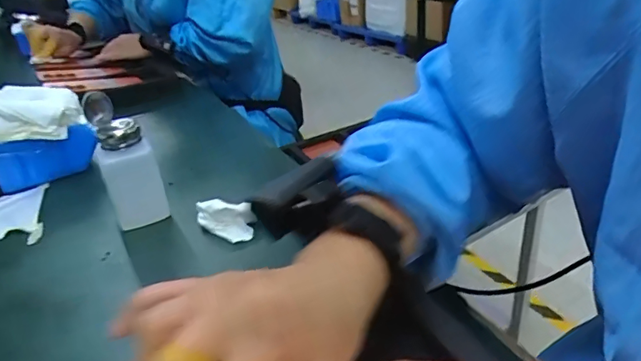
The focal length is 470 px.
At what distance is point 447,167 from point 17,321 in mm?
360

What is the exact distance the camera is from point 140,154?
17.81 inches

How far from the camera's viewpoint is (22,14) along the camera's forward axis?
1186 millimetres

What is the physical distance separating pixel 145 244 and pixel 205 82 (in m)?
0.64

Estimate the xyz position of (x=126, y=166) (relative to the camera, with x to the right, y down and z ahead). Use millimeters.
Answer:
(-185, -13, 446)

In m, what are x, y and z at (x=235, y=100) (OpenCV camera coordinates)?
(-0.202, -0.192, 1.119)

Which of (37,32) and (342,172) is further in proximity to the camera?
(37,32)

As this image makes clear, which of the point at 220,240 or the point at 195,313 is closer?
the point at 195,313

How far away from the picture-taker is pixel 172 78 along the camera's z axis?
0.94 m

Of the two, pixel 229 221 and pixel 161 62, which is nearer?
pixel 229 221

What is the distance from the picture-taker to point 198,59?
978 millimetres

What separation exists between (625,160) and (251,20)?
90.2 cm

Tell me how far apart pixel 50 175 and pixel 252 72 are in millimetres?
602

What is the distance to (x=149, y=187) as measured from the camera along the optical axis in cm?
47.1

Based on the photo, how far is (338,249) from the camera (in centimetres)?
27.8

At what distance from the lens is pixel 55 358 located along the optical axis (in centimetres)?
34.3

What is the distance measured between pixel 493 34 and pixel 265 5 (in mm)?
869

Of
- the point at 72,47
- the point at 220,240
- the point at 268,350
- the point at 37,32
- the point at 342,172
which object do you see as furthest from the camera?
the point at 72,47

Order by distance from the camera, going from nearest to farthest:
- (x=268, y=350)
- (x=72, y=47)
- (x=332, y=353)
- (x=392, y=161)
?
(x=268, y=350) < (x=332, y=353) < (x=392, y=161) < (x=72, y=47)

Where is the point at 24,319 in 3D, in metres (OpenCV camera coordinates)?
(-0.243, 0.114, 0.383)

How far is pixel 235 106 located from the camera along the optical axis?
1132mm

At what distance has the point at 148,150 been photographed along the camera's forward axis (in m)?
0.46

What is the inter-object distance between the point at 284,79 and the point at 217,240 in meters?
0.89
